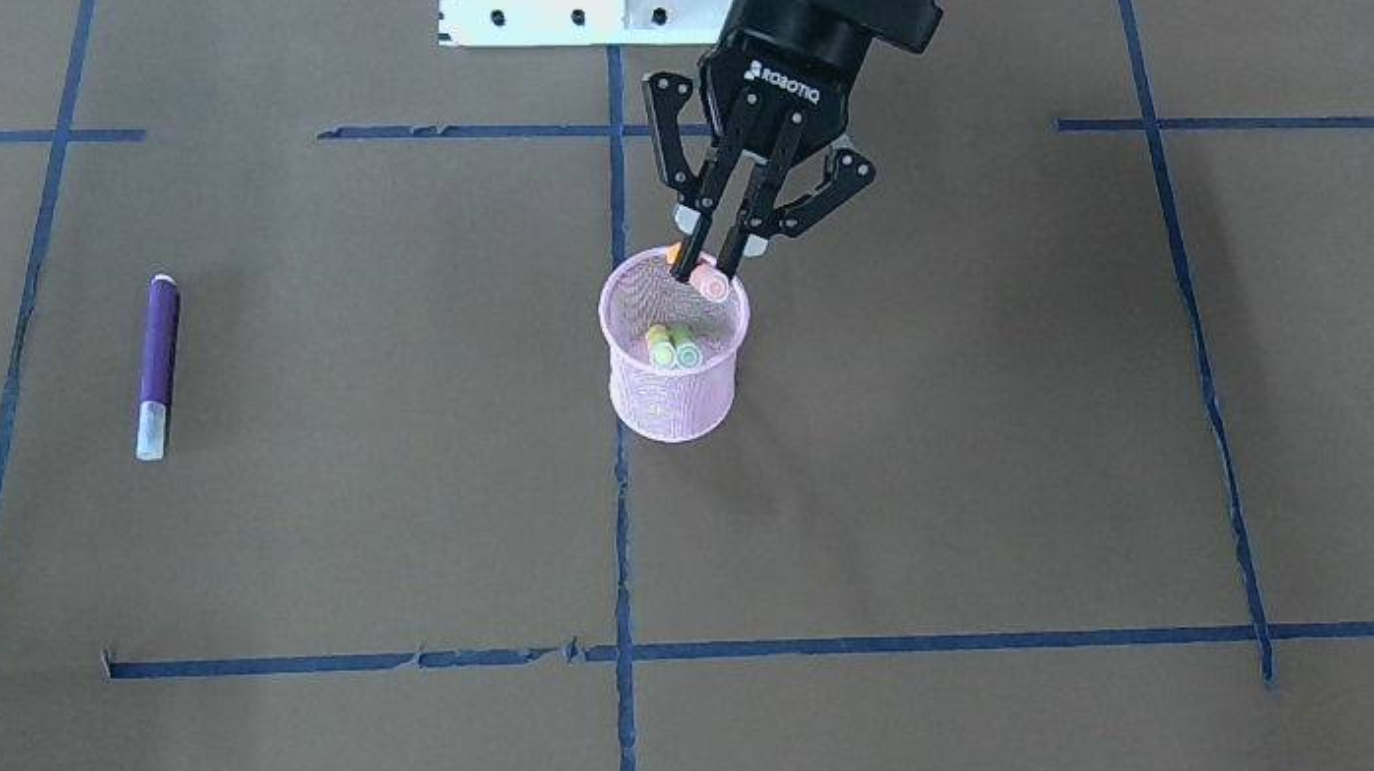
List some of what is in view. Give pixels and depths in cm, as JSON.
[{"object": "purple highlighter pen", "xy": [162, 317], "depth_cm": 90.5}]
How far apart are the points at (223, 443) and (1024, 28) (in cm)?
67.3
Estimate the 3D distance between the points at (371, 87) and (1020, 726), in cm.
65.0
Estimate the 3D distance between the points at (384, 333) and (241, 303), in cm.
10.0
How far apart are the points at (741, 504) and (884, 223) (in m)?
0.244
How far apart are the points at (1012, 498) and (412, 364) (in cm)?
40.9
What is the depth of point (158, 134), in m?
0.972
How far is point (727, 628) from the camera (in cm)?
84.2
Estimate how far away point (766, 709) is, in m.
0.821
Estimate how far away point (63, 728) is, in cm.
80.2
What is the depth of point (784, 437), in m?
0.897
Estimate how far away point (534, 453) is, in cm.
88.5
